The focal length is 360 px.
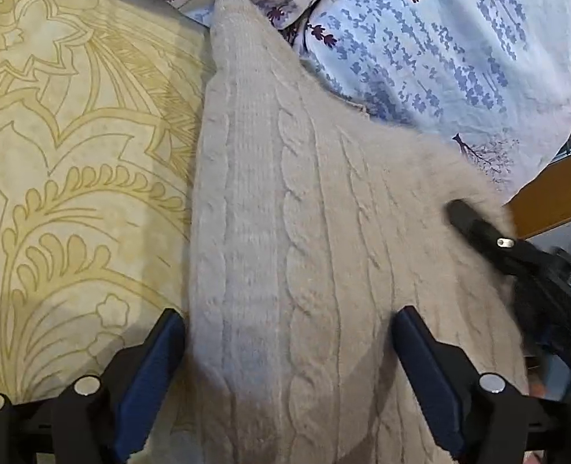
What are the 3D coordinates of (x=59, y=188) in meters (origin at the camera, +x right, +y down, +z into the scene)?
(-0.075, -0.014, 0.100)

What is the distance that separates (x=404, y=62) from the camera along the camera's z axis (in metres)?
0.219

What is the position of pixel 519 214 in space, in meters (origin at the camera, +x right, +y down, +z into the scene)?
(1.144, -0.079, 1.474)

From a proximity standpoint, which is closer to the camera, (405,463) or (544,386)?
(405,463)

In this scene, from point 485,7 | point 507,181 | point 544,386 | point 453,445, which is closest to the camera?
point 453,445

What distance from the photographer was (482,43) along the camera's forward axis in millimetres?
214

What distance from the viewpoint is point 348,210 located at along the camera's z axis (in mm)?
134

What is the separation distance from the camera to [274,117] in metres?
0.136

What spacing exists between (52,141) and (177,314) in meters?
0.074

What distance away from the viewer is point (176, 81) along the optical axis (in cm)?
15.7

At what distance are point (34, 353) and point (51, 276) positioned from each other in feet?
0.079

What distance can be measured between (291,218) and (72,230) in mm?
73

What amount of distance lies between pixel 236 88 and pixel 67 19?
8.8 cm

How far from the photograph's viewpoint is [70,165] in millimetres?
105

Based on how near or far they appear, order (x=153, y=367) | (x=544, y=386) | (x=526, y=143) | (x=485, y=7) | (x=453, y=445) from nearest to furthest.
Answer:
1. (x=453, y=445)
2. (x=153, y=367)
3. (x=544, y=386)
4. (x=485, y=7)
5. (x=526, y=143)

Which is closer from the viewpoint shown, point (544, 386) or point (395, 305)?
point (395, 305)

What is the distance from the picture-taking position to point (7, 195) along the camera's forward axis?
3.38 inches

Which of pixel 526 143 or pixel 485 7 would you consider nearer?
pixel 485 7

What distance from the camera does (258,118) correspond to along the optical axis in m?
0.133

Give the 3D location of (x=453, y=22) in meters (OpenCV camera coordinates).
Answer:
(0.122, -0.151, 0.205)

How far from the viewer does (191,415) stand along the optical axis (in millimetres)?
109

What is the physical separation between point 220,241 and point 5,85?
0.099 meters

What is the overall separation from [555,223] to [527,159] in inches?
55.76
